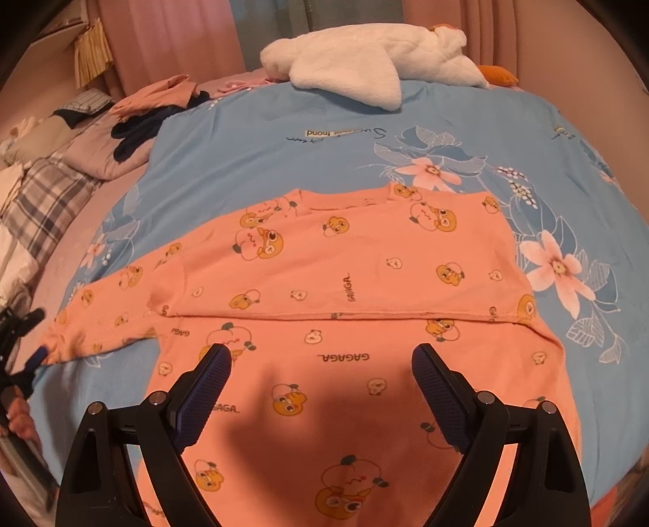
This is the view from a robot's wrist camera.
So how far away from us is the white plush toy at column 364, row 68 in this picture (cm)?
37.0
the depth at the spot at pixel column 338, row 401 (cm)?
14.9
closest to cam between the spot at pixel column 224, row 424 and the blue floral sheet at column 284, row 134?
spot at pixel column 224, row 424
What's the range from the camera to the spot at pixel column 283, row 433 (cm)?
13.9
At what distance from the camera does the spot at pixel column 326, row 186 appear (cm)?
29.6
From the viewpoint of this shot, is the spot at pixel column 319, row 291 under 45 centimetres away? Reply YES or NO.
YES.
